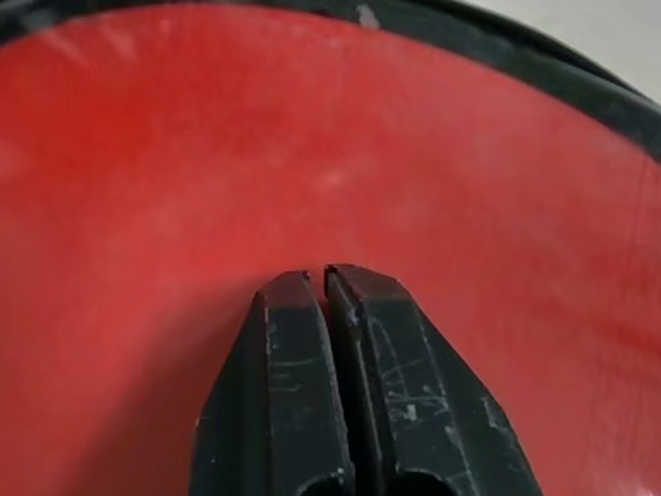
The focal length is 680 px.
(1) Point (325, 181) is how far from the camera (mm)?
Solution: 123 millimetres
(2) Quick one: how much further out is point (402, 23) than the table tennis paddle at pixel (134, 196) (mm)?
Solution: 34 millimetres
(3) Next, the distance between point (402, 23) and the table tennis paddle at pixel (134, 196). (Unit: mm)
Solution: 71 millimetres
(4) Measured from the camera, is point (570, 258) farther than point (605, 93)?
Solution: No
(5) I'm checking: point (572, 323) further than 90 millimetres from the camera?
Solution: Yes
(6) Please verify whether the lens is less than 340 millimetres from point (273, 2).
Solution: Yes
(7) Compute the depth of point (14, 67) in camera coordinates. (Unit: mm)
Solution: 117 millimetres
